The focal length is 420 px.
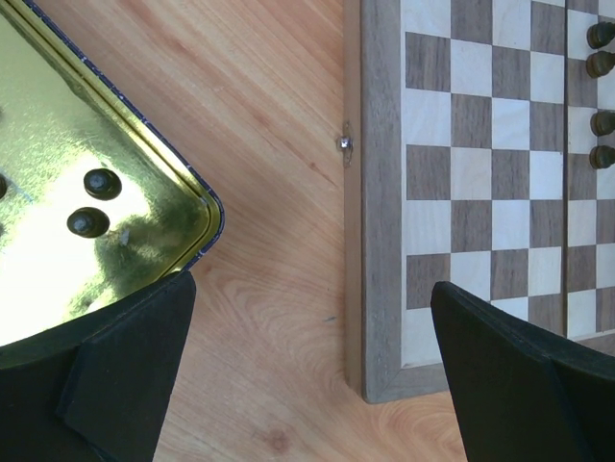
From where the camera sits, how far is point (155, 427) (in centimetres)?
11.8

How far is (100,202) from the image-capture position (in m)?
0.199

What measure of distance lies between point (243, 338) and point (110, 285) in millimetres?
74

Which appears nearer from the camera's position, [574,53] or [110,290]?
[110,290]

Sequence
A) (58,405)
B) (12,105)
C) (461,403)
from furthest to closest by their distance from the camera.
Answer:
(12,105)
(461,403)
(58,405)

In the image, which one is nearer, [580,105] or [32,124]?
[32,124]

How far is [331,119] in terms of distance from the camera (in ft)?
0.789

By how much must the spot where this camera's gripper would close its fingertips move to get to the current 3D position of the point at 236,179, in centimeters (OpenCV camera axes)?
(-3.9, -4.8, 7.5)

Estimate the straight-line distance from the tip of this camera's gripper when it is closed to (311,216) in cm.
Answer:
9.4

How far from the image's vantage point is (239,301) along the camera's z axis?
22.6 cm

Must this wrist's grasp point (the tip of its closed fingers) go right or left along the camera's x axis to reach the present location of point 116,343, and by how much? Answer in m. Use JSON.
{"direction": "left", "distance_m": 0.044}

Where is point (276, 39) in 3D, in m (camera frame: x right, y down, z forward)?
(-0.017, -0.105, 0.228)

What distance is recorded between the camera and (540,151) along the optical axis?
0.853 feet

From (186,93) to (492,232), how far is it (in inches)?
7.54

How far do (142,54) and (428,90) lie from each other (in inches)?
5.98

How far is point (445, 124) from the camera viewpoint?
0.776 ft

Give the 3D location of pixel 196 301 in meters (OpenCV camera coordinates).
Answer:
(-0.058, 0.037, 0.219)

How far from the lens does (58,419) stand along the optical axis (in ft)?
0.239

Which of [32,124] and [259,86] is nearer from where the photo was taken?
[32,124]

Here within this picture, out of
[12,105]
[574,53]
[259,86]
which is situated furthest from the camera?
[574,53]

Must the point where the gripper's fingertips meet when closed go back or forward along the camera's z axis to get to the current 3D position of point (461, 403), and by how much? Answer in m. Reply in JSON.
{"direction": "back", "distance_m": 0.032}

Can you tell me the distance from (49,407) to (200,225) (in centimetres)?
14.9

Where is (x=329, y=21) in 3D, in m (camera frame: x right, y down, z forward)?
(0.012, -0.120, 0.238)

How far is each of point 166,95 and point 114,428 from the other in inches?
6.50

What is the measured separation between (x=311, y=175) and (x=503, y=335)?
0.161 metres

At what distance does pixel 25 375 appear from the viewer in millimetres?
65

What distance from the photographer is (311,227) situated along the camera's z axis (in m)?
0.239
